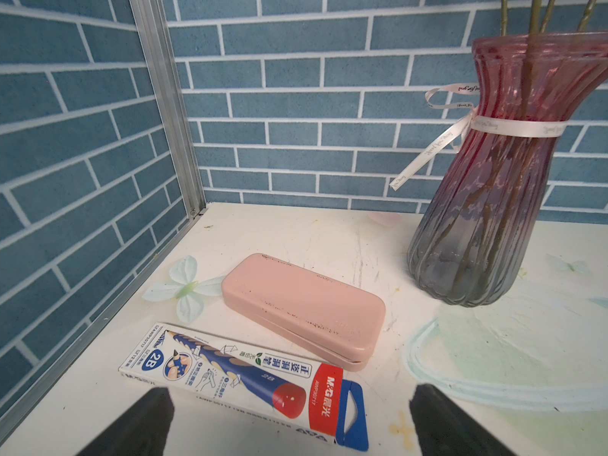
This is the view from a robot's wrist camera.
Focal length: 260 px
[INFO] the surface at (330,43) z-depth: 38.3 centimeters
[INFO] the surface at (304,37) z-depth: 38.6 centimeters
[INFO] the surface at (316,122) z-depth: 43.4 centimeters
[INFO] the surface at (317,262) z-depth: 33.8 centimeters
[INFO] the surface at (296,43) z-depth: 39.1 centimeters
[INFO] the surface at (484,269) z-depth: 24.5 centimeters
